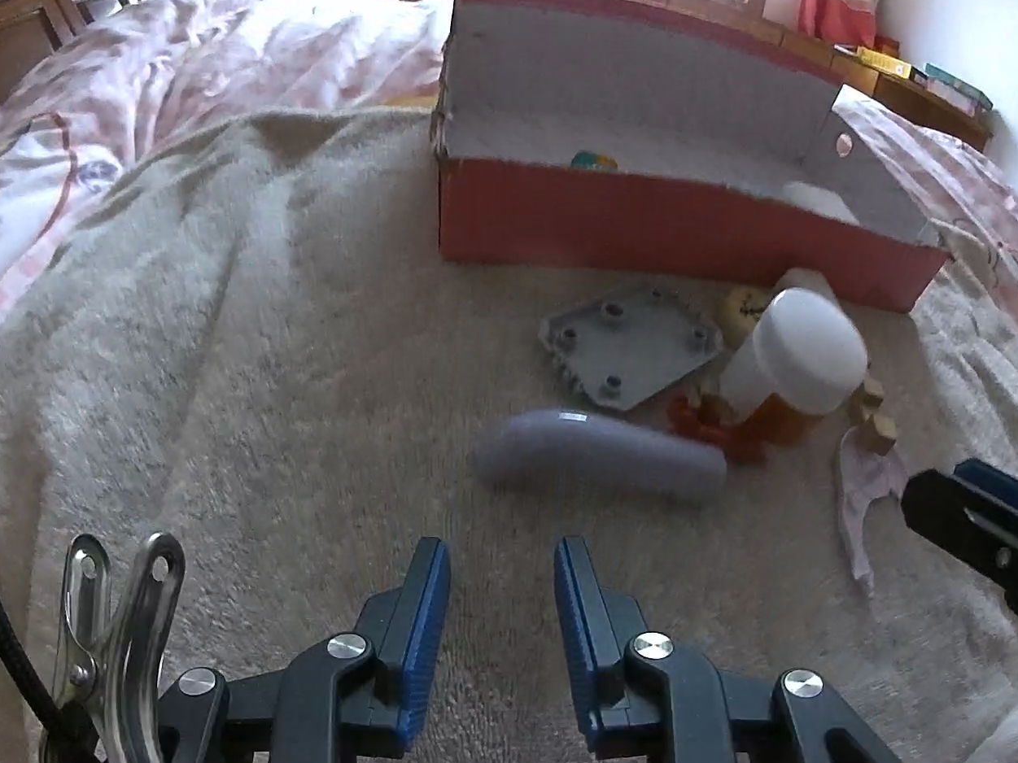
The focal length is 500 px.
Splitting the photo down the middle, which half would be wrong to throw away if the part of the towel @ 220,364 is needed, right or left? Left
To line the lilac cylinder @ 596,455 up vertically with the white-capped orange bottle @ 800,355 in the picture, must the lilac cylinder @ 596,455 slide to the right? Yes
